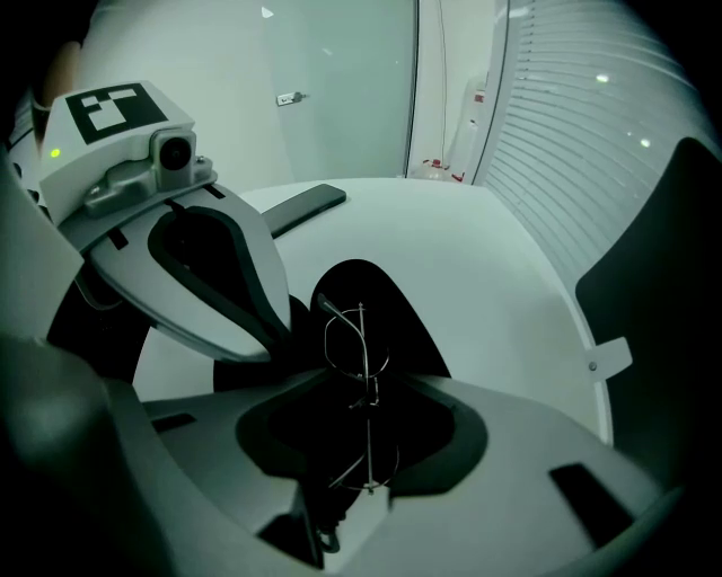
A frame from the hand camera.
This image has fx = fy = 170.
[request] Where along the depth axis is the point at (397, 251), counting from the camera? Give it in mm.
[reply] 208mm.
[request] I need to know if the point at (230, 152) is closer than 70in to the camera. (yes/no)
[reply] Yes.
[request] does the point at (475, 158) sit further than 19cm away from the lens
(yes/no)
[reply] Yes.
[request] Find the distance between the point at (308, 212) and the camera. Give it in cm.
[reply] 25.0cm.
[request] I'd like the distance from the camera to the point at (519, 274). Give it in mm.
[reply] 180mm.
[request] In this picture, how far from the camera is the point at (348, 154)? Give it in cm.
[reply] 102.1cm.
